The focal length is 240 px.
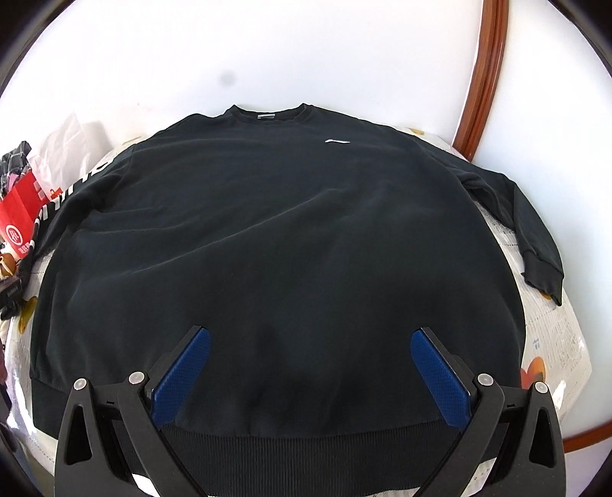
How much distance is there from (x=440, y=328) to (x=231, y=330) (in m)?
0.168

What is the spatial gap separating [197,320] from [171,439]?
99mm

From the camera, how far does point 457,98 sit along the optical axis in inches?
18.91

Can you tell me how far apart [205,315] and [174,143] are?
0.374 meters

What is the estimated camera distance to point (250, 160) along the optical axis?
335 mm

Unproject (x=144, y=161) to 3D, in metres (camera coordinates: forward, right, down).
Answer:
(0.326, -0.299, -0.176)

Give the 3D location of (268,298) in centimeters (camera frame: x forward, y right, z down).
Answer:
(18.4, -3.1, 3.2)

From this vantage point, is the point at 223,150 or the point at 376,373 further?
the point at 223,150

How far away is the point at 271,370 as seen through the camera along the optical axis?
14.7cm

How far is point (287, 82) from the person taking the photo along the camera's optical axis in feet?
1.479

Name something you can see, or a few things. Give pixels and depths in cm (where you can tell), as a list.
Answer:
- black sweatshirt (275, 229): 23.1 cm
- white patterned cloth (550, 337)
- ribbed hem (306, 444): 12.0 cm

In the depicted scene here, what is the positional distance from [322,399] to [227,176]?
294 mm

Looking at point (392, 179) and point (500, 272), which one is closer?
point (500, 272)

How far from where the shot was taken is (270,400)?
135 millimetres

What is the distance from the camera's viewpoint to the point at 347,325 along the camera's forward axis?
0.552 ft

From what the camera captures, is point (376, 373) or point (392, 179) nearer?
point (376, 373)

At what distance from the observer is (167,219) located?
0.243m

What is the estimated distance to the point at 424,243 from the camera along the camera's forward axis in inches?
8.72
